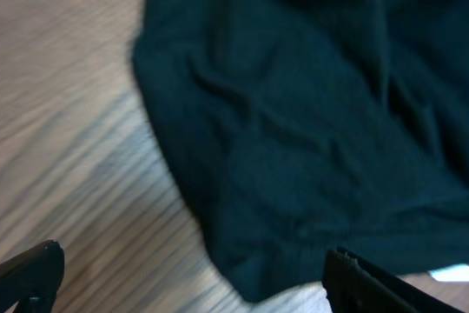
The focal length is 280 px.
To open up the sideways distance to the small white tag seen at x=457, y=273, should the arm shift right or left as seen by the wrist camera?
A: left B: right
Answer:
A
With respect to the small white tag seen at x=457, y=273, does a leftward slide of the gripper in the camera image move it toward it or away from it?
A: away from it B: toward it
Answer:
A
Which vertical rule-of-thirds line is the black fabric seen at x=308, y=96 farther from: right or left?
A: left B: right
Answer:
A
